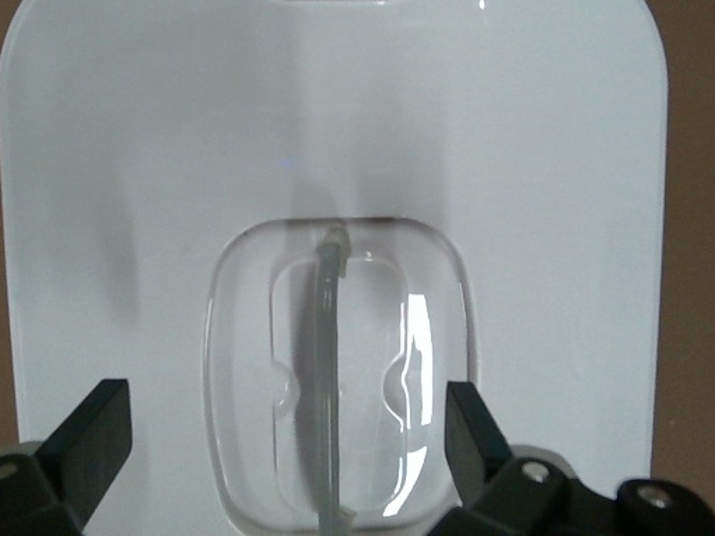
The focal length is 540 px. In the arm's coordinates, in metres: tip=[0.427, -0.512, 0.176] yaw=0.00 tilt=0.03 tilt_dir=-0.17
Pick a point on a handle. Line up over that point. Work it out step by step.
Handle: at (328, 384)
Spot straight below the gripper: (290, 369)
Error right in the picture ≈ 0.014 m
Error up in the picture ≈ -0.006 m
Picture right, in the arm's axes = (cos(yaw), sin(yaw)) = (cos(0.00), sin(0.00)) = (1.000, 0.000)
Picture up, in the arm's axes = (-sin(yaw), cos(yaw)) = (0.000, 1.000)
Move = error right · picture right + error up · picture up = 0.014 · (1.000, 0.000) + (-0.006) · (0.000, 1.000) = (0.014, -0.006) m
New position = tip + move = (0.427, -0.512) + (0.014, -0.006) = (0.441, -0.518) m
Distance to move = √(0.014² + (-0.006)²) = 0.015 m
Lined up before the move (within 0.02 m)? 0.015 < 0.02, so yes
